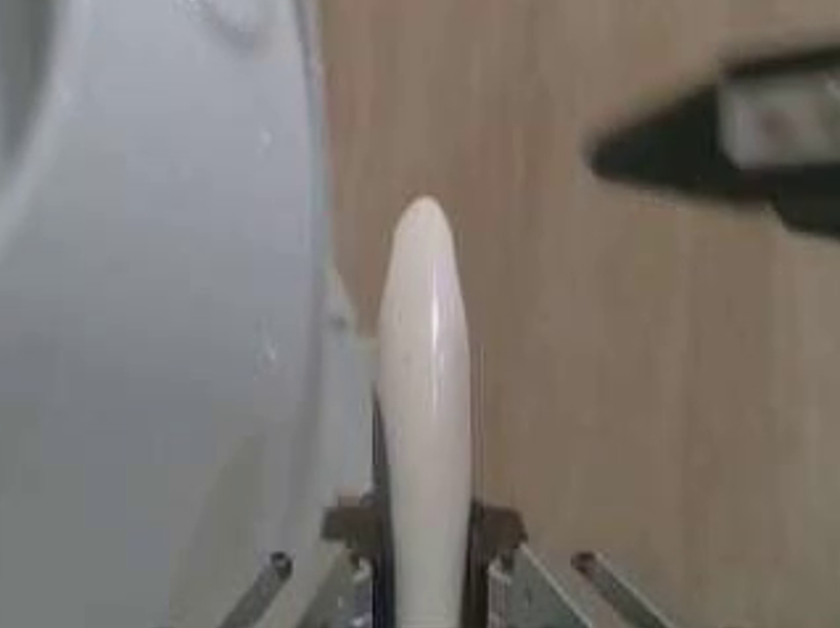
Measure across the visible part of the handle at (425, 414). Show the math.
True size ≈ 1.8 cm
Edges: (379, 414), (471, 414)
Apparent size = 471 - 379 = 92 px
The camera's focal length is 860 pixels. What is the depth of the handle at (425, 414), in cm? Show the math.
Depth = focal length × true size / apparent size = 860 × 1.8 / 92 = 16.8 cm
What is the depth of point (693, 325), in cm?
47.2
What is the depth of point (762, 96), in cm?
14.2
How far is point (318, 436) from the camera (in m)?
0.245
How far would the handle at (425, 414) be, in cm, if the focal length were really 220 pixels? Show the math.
Depth = focal length × true size / apparent size = 220 × 1.8 / 92 = 4.3 cm
